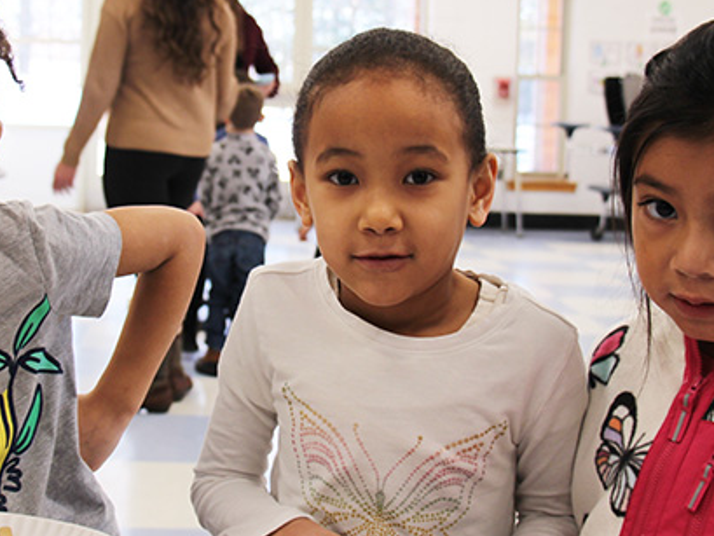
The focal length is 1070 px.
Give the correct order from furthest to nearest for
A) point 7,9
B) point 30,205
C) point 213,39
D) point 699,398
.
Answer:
point 7,9 > point 213,39 > point 30,205 > point 699,398

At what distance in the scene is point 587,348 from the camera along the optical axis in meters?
4.57

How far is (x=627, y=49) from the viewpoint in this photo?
9.28 metres

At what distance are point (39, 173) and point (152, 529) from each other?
726 centimetres

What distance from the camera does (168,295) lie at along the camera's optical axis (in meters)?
1.37

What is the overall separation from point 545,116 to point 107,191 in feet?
22.5

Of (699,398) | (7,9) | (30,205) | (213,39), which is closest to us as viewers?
(699,398)

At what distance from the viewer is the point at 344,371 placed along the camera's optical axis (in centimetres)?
108

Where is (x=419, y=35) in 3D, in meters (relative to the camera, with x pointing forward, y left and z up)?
(1.09, -0.06, 0.24)

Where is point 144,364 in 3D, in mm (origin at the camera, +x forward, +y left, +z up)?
(1363, 272, -122)

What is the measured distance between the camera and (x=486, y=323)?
108 cm

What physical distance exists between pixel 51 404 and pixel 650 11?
886 centimetres

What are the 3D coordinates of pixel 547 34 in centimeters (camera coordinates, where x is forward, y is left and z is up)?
(939, -167, 205)

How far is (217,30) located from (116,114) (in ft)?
1.28

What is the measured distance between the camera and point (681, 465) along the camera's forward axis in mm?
944

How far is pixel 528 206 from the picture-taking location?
9.47 m

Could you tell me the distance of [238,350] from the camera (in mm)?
1138

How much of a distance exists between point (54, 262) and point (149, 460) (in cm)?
180

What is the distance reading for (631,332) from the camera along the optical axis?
1071 mm

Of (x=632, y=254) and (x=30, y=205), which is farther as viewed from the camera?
(x=30, y=205)

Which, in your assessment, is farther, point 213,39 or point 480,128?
point 213,39

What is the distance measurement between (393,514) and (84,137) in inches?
89.9

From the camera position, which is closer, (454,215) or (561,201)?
(454,215)
